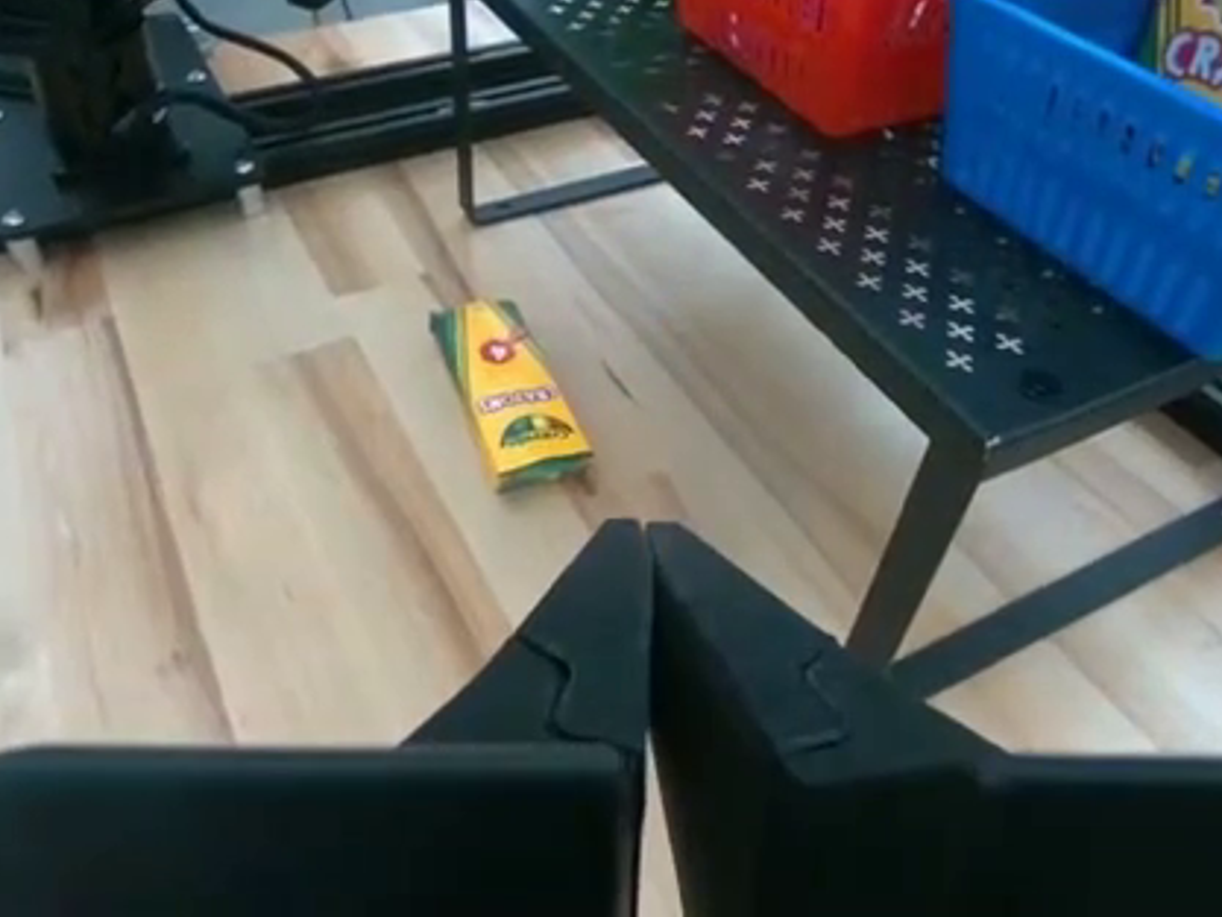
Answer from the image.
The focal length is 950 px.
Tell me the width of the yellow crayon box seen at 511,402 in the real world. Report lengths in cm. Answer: 4
